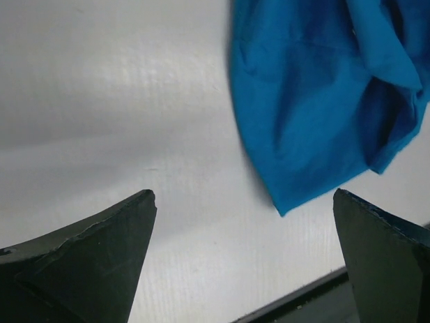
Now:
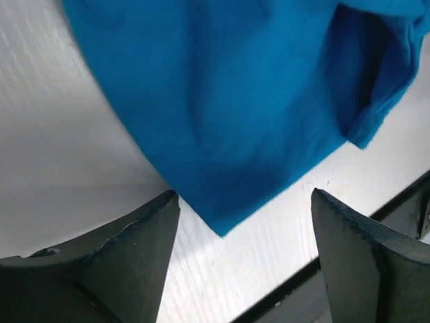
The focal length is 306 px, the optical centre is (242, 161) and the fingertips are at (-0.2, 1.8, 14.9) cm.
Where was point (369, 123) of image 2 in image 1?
[385, 155]
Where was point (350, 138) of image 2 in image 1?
[372, 166]
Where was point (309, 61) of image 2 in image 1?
[350, 110]
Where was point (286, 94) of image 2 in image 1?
[329, 129]
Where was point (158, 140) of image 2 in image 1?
[254, 142]
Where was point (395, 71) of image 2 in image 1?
[405, 122]
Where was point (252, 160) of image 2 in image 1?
[306, 167]
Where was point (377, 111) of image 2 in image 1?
[392, 147]
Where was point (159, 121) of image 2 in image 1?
[256, 129]
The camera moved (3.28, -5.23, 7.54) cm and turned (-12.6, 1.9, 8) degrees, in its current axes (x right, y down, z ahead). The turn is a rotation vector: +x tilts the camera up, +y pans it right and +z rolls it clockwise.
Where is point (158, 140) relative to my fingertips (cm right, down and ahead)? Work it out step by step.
Match in image 1: (254, 142)
Lens distortion: small
Corrected for the turn = (254, 142) rotated by (12.6, -1.9, -8) degrees = (236, 72)
Shift in x = 236 − 158 = 78 px
Pixels from centre = 236 − 242 = -6 px
Depth = (focal length × move right − pixels from centre × move ahead) ÷ shift = (306 × 3.28 − (-6) × 7.54) ÷ 78 = (1003.68 − (-45.24)) ÷ 78 = 1048.92 ÷ 78 = 13.4 cm
Right of the camera = (x − centre x) × depth ÷ focal length = (158 − 242) × 13.4 ÷ 306 = -3.7 cm
Down from the camera = (y − centre y) × depth ÷ focal length = (140 − 161) × 13.4 ÷ 306 = -0.9 cm
Offset = (right, down, depth) − fingertips = (-3.7, -0.9, 13.4) − (-0.2, 1.8, 14.9) = (-3.5, -2.7, -1.5) cm
Between the fingers? no
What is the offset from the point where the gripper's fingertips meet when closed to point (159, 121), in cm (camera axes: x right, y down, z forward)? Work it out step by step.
Match in image 1: (256, 129)
Lens distortion: small
Corrected for the turn = (256, 129) rotated by (12.6, -1.9, -8) degrees = (237, 57)
Shift in x = 237 − 159 = 78 px
Pixels from centre = 237 − 242 = -5 px
Depth = (focal length × move right − pixels from centre × move ahead) ÷ shift = (306 × 3.28 − (-5) × 7.54) ÷ 78 = (1003.68 − (-37.7)) ÷ 78 = 1041.38 ÷ 78 = 13.4 cm
Right of the camera = (x − centre x) × depth ÷ focal length = (159 − 242) × 13.4 ÷ 306 = -3.6 cm
Down from the camera = (y − centre y) × depth ÷ focal length = (121 − 161) × 13.4 ÷ 306 = -1.8 cm
Offset = (right, down, depth) − fingertips = (-3.6, -1.8, 13.4) − (-0.2, 1.8, 14.9) = (-3.4, -3.6, -1.5) cm
Between the fingers? no
